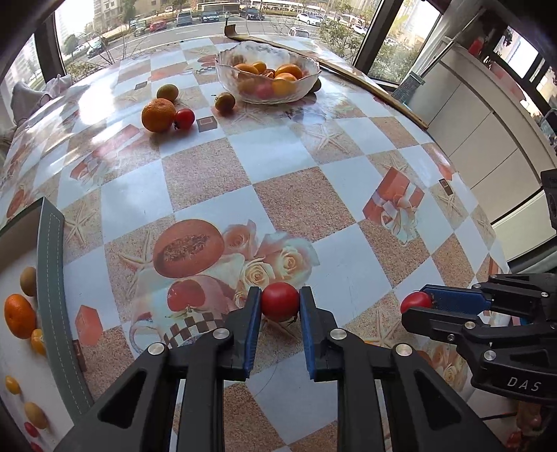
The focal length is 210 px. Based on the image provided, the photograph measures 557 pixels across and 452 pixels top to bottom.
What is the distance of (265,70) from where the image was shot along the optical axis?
8.77 inches

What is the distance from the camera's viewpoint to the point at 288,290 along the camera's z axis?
0.375ft

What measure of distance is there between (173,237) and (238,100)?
18.1 centimetres

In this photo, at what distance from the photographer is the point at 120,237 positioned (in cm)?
13.2

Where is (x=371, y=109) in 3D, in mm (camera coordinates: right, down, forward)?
(138, -194, 262)

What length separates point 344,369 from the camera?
61mm

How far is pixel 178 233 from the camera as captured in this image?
0.470 feet

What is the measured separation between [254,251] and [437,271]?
17.7 cm

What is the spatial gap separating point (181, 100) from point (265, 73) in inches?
4.27

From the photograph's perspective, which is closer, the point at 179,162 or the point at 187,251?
the point at 187,251

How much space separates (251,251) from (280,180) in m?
0.068

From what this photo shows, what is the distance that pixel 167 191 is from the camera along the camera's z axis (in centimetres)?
15.4

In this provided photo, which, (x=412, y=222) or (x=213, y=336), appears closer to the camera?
(x=213, y=336)

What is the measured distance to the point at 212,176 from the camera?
0.166m

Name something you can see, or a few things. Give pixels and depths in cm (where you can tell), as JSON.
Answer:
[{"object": "brown kiwi-like fruit", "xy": [29, 281]}, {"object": "checked tablecloth", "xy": [209, 181], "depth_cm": 16.4}, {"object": "scalloped glass bowl", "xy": [268, 94]}, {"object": "red tomato", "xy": [280, 307], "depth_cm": 11.0}]

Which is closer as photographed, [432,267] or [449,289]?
[449,289]

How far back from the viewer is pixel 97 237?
0.419 ft

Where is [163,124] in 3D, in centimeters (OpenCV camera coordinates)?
(-11.5, -11.1, 16.7)
